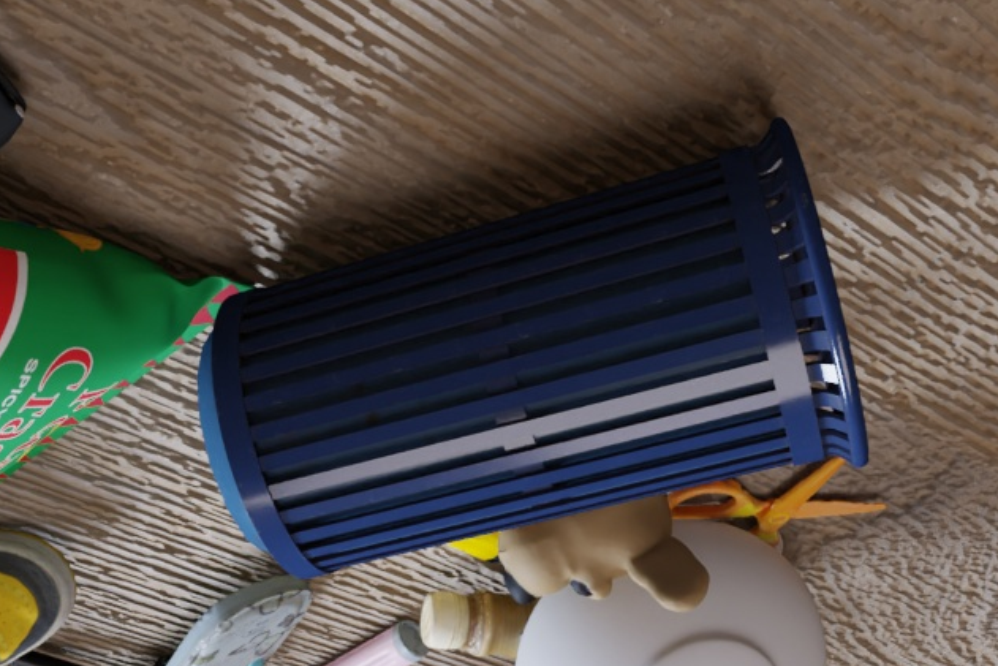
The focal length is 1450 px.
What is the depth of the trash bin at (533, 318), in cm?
60.1
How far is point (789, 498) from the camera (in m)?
0.796
